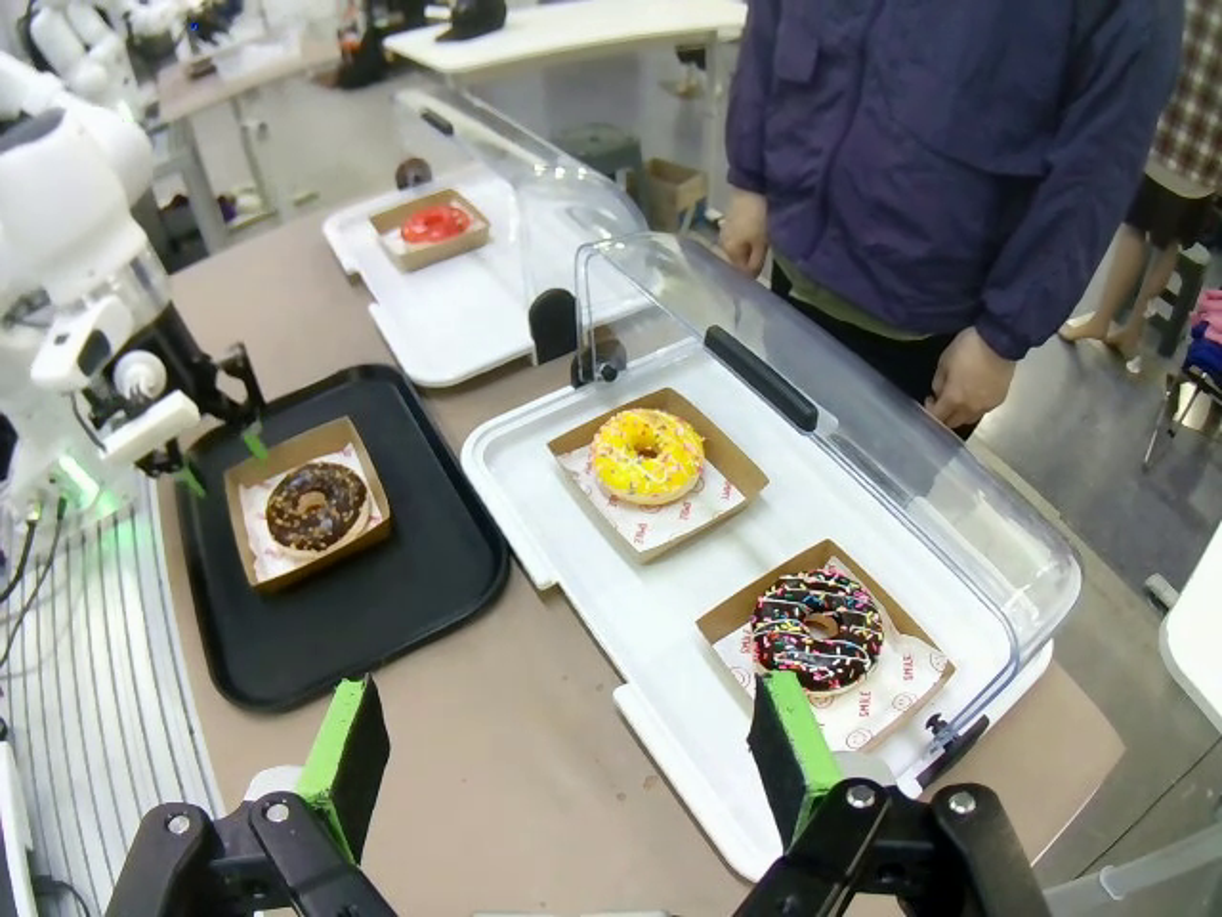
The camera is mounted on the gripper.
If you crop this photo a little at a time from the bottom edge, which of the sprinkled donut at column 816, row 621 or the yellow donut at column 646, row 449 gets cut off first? The sprinkled donut
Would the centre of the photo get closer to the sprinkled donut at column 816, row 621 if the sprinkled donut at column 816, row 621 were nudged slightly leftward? Yes
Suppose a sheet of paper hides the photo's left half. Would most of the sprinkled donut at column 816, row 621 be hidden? No
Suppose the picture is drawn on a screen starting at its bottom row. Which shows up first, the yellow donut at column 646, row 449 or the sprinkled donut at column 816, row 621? The sprinkled donut
